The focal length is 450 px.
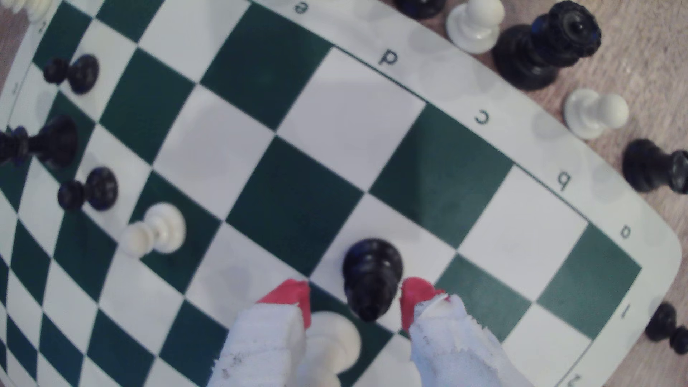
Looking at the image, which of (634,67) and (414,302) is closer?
(414,302)

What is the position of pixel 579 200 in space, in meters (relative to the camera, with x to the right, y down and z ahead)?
(0.079, -0.001, 0.143)

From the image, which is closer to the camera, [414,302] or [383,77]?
[414,302]

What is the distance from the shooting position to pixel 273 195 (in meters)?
0.151

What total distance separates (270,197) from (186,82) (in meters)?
0.055

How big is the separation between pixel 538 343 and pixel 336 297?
7.9 cm

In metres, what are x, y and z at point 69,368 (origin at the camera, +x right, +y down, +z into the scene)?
(-0.160, 0.091, 0.170)

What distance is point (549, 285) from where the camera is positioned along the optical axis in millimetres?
147

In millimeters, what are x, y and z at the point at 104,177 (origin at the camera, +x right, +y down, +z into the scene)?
(-103, -10, 149)

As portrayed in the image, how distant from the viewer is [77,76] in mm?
141

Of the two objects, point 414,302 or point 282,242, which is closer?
point 414,302

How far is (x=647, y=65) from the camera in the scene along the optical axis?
0.440ft

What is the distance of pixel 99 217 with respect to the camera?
0.157 meters

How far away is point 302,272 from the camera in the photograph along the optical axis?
0.153 meters

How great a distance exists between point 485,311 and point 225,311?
97 mm

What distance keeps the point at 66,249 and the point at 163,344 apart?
66 millimetres

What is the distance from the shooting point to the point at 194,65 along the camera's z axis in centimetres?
14.7

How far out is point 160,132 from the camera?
15.1 cm

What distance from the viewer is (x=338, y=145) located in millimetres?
147

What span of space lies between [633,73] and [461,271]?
10.6 cm

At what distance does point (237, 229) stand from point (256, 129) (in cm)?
3.6
